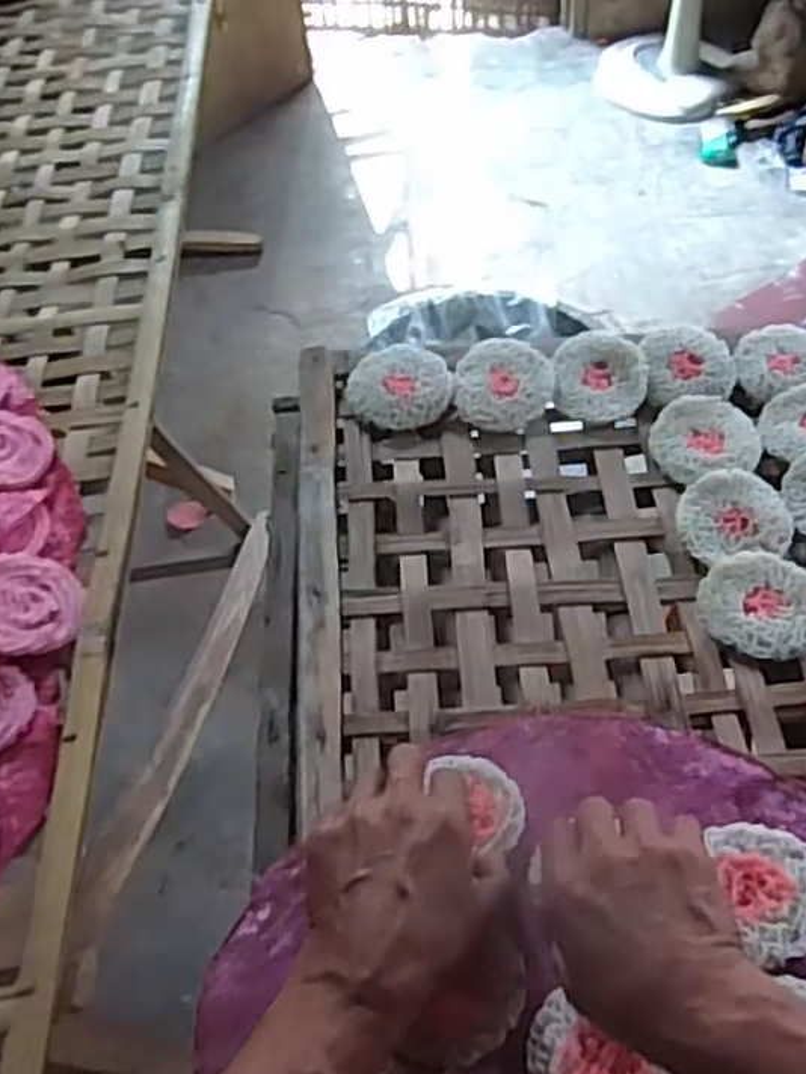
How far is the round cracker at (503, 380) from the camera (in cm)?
75.2
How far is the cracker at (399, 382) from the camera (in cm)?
75.5
